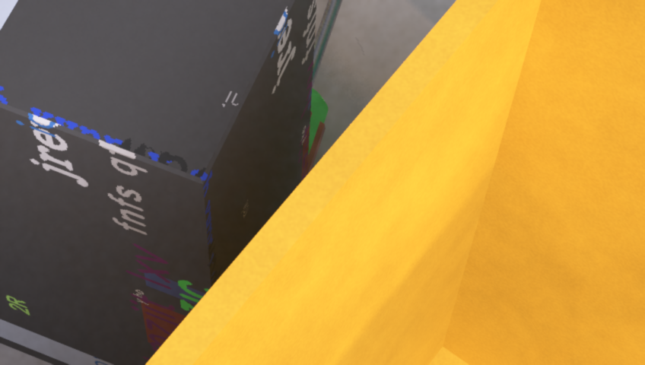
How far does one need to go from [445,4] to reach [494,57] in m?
0.24

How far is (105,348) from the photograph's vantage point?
1.445 ft

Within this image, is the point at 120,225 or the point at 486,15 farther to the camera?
the point at 120,225

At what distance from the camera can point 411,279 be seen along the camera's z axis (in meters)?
0.36

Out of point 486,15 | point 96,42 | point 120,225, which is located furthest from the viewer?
point 120,225

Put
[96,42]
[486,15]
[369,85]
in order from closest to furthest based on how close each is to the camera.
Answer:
1. [486,15]
2. [96,42]
3. [369,85]

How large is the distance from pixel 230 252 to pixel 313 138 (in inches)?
5.06

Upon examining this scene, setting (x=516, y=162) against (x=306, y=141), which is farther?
(x=306, y=141)

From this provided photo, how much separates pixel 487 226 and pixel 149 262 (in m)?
0.09

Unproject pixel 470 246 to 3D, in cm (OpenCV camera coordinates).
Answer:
(4.0, 1.7, 41.3)

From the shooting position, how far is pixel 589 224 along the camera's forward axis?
0.36 metres

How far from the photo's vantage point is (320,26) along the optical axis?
520mm

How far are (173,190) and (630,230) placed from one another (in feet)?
0.35

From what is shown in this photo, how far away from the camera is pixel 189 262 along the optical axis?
360mm

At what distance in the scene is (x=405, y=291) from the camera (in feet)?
1.21

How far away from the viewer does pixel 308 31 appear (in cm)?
36.9

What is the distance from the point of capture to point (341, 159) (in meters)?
0.26

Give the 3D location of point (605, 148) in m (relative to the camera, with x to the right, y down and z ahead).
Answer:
(0.061, -0.007, 0.335)

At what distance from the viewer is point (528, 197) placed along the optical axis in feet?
1.23

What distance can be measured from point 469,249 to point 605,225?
0.199 feet

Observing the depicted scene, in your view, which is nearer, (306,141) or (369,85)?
(306,141)

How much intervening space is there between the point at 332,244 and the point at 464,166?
71mm

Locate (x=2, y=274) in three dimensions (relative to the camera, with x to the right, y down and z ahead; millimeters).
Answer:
(-87, 25, 420)
